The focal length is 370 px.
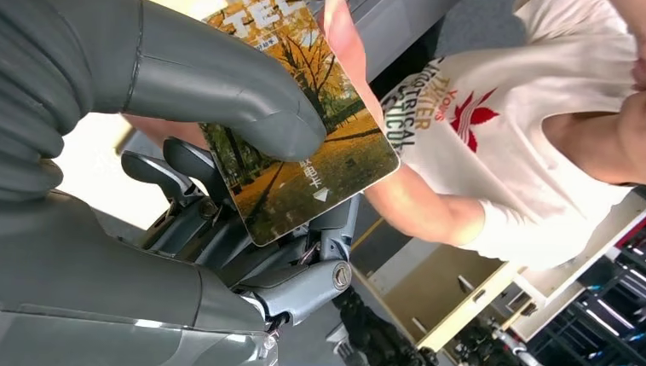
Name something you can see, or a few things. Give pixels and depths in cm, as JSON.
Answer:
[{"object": "room key card", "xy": [331, 164], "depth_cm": 12.8}]

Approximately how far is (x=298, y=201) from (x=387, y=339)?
195.8 centimetres

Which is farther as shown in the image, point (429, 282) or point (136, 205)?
point (429, 282)

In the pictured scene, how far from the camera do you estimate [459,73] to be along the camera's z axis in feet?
2.44

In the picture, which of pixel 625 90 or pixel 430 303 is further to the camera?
pixel 430 303

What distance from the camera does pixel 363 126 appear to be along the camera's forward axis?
5.07 inches

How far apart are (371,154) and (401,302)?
2665mm

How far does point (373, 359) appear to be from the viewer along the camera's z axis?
5.803 ft

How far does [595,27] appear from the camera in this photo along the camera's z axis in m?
0.61

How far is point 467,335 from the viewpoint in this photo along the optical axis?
3815 mm

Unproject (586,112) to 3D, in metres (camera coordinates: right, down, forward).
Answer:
(0.419, -0.112, 0.590)

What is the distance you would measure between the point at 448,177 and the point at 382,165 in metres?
0.60

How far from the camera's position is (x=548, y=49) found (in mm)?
647

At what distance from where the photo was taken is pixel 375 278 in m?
3.05

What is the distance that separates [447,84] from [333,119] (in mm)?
690

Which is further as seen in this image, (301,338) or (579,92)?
(301,338)

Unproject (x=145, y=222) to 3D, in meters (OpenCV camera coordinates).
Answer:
(-0.254, 0.056, 0.518)

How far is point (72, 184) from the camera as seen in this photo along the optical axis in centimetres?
42.6
